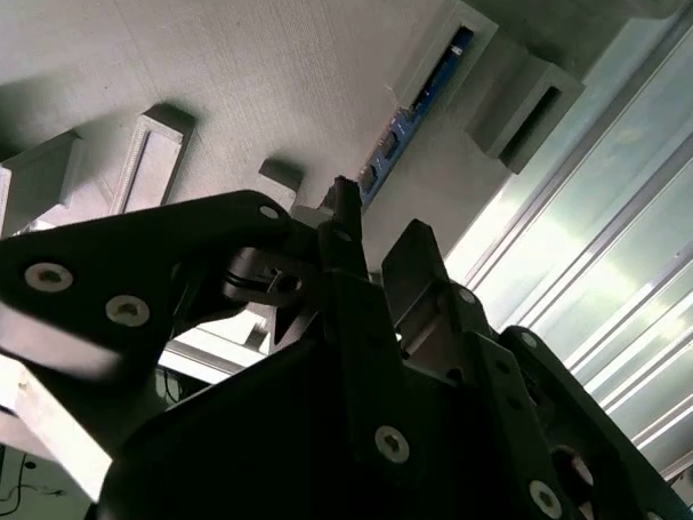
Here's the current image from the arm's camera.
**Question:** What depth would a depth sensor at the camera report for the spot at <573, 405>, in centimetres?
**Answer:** 10.3 centimeters

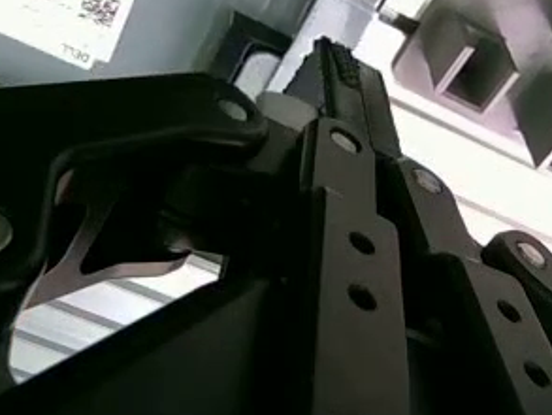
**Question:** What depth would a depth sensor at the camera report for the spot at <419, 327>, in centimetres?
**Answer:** 10.6 centimeters

